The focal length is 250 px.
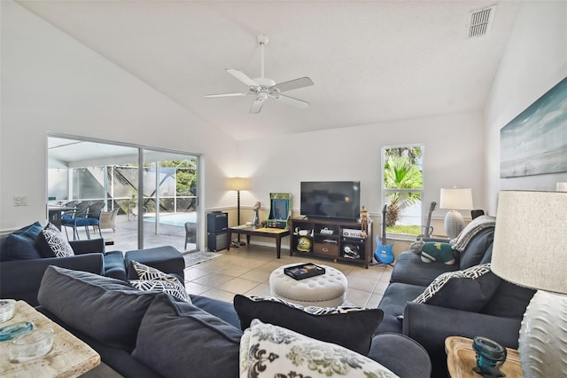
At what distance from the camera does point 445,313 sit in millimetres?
1354

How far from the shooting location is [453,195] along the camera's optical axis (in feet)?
10.9

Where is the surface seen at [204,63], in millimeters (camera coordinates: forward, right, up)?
(3445, -1083, 1712)

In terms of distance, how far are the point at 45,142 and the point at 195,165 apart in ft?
7.70

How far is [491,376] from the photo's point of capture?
3.33ft

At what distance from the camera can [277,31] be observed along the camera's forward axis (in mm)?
2725

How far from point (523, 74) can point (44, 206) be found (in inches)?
205

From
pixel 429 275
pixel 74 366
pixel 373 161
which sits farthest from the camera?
pixel 373 161

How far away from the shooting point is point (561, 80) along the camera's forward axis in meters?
1.54

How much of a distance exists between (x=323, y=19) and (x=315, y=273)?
2522mm

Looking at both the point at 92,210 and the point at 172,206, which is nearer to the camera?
the point at 92,210

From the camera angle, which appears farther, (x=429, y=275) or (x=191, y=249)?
(x=191, y=249)

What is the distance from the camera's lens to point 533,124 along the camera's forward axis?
1905 millimetres

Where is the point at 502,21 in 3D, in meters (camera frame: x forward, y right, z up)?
(2.36, 2.05, 1.56)

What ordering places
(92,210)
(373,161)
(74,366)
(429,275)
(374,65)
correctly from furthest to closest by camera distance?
(373,161) > (92,210) > (374,65) > (429,275) > (74,366)

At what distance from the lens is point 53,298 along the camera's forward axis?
1.13 metres

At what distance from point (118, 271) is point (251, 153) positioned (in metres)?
3.86

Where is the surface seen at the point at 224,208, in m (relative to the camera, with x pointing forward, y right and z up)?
(5.64, -1.32, -0.43)

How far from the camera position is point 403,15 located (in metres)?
2.37

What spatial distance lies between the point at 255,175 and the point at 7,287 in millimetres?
4216

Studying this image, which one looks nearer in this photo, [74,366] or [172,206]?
[74,366]

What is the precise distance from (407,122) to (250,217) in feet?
12.4

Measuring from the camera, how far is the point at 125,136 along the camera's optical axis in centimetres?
384
